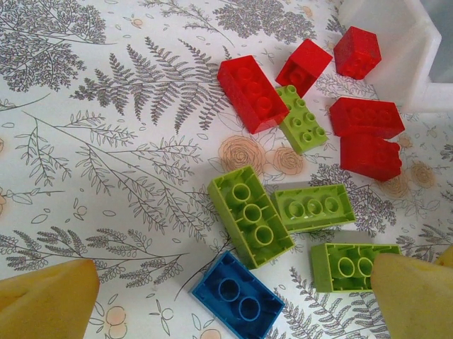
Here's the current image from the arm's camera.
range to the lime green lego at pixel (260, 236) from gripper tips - 10 centimeters
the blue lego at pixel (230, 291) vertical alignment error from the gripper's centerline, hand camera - down 7 centimeters
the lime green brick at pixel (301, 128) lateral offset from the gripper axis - right 6 centimeters
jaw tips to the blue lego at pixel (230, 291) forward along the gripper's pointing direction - 5 centimeters
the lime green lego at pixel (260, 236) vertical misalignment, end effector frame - down 5 centimeters
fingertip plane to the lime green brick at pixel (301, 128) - 16 centimeters
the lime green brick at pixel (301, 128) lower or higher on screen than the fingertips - higher
